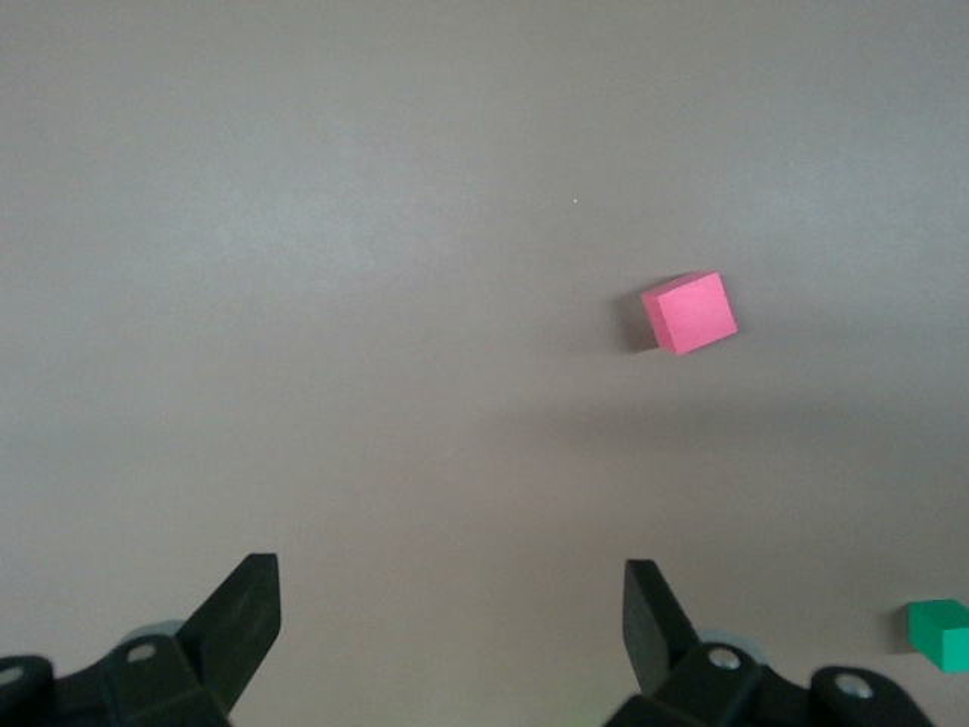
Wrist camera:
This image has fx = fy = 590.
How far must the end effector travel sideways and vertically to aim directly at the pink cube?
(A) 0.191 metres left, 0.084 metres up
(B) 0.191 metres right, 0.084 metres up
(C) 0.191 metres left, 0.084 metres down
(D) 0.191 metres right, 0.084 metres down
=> B
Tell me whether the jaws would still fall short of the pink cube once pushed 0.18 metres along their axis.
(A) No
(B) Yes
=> B
